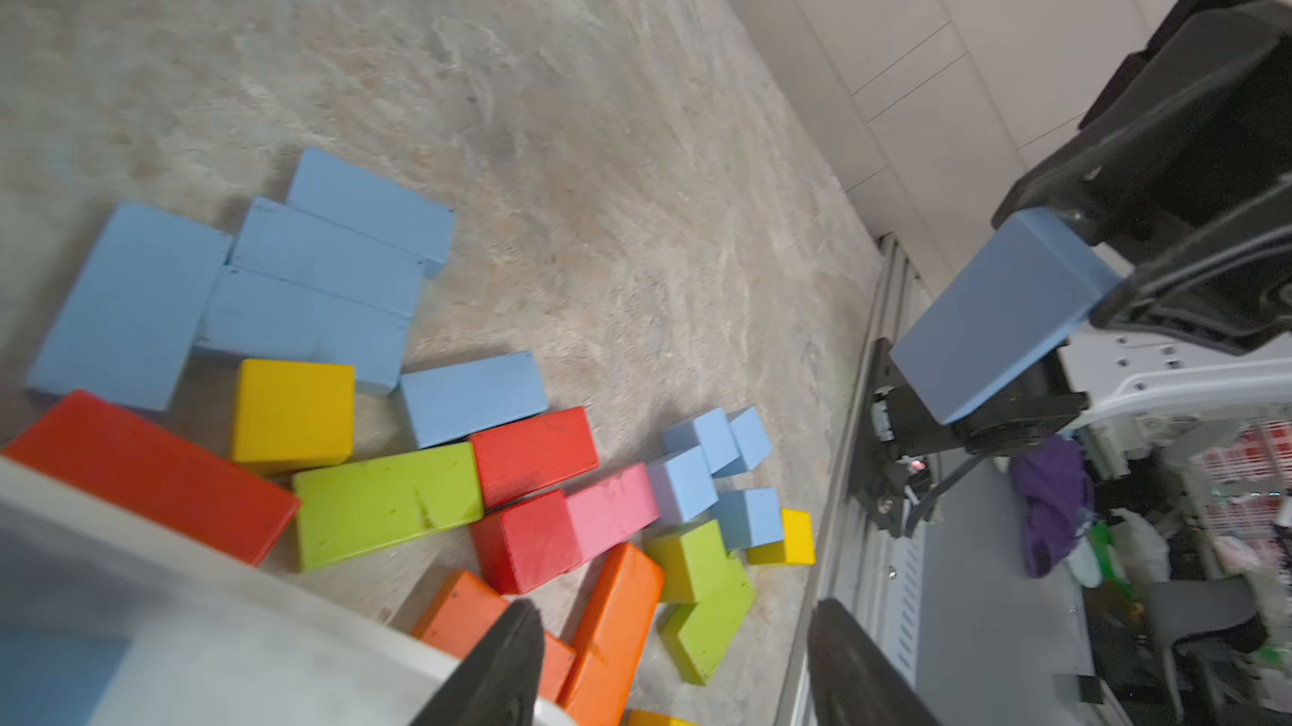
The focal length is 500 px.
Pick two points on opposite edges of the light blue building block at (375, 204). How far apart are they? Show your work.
Actual size ≈ 2.6 cm
Opposite edges: (362, 232), (389, 179)
Size in pixels = √((389 − 362)² + (232 − 179)²) = 59 px
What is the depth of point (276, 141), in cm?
20.3
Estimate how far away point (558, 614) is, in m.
0.22
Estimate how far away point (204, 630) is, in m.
0.15
